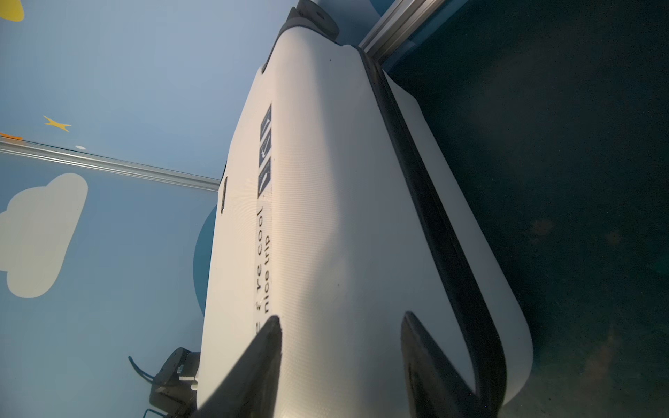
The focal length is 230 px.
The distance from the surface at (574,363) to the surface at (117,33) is 655 millimeters.
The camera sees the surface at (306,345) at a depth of 105 millimeters.
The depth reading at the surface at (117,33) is 365 millimeters.
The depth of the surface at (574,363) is 173 millimeters.
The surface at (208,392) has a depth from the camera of 212 millimeters.
